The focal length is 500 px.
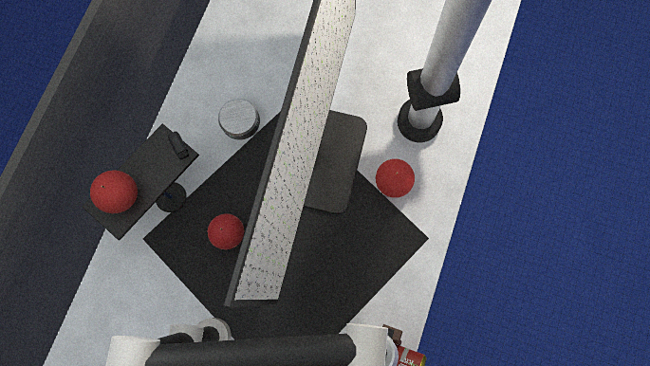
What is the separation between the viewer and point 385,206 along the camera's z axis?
105.0cm

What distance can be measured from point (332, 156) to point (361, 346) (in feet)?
1.696

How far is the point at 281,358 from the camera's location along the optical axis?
60.5cm

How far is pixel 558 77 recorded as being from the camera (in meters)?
2.051

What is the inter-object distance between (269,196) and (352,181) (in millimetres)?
440

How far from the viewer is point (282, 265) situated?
34.94 inches

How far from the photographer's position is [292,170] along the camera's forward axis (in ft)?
2.493

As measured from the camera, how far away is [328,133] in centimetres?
108.1

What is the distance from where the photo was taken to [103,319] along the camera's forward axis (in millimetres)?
1027

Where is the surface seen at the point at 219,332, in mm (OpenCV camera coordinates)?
(-201, 286, 975)

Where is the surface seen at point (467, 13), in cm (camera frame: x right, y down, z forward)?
(17.7, -21.1, 61.8)

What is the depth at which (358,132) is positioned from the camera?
1.079 meters

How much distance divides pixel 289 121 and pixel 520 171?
1555 mm

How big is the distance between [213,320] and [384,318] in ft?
1.098
